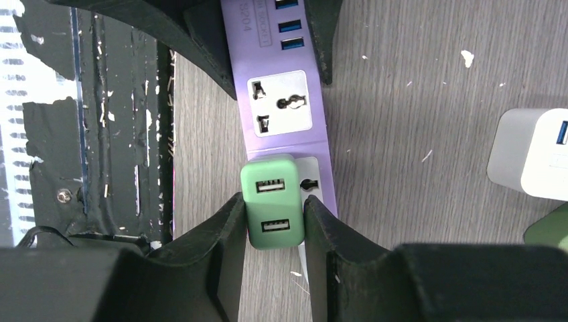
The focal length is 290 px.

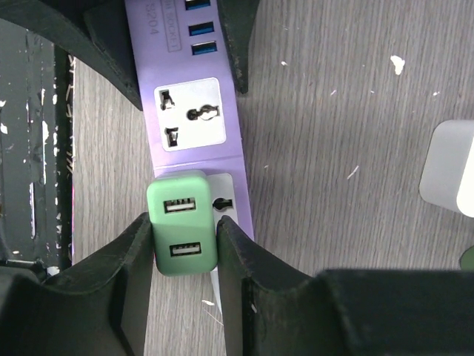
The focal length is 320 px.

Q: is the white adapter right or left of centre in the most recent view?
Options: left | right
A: right
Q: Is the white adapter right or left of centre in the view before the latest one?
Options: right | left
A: right
